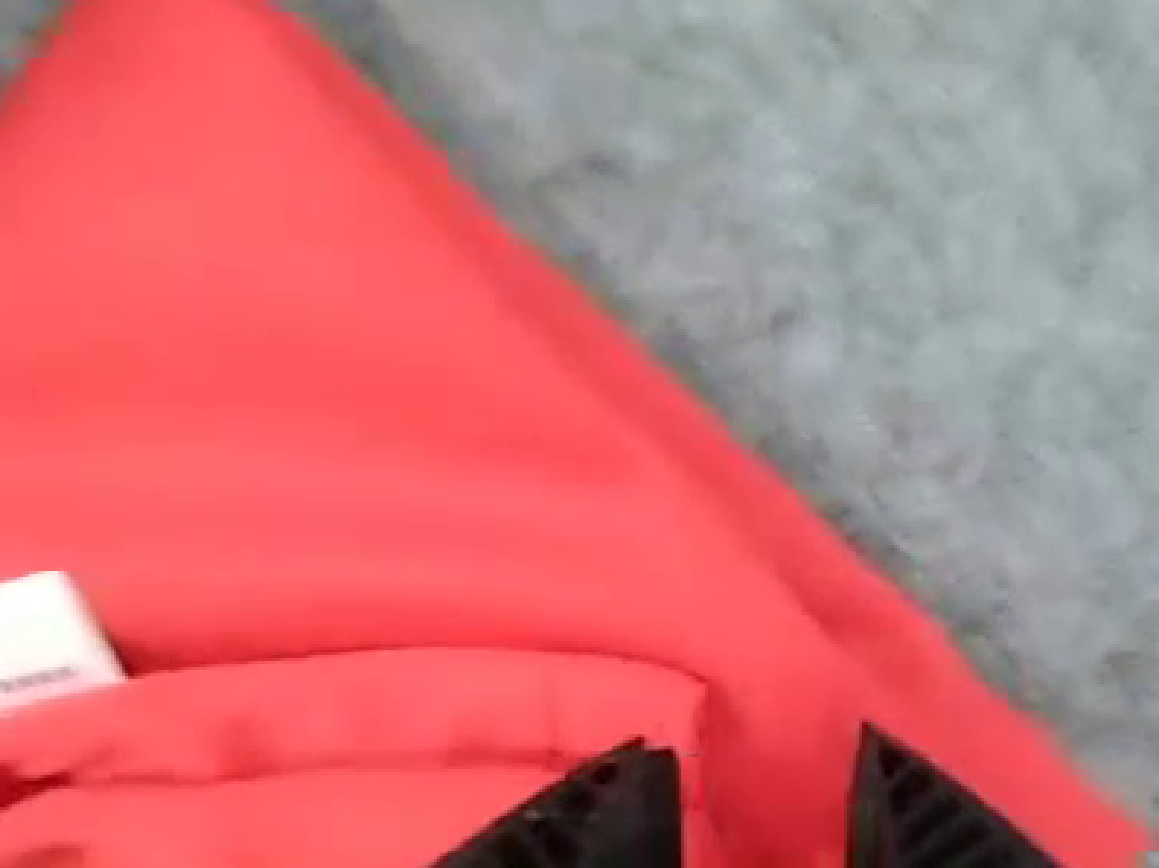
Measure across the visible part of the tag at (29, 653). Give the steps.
True span ≈ 1.5 cm
Opposite edges: (10, 580), (41, 698)
Span in pixels = √((41 - 10)² + (698 - 580)²) = 122 px
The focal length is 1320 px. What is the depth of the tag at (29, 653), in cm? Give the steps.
Depth = focal length × true span / span in pixels = 1320 × 1.5 / 122 = 16.2 cm
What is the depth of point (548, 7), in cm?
15.4
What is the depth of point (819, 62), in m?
0.157
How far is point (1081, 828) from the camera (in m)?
0.178
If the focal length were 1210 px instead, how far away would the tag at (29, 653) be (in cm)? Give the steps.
Depth = focal length × true span / span in pixels = 1210 × 1.5 / 122 = 14.9 cm
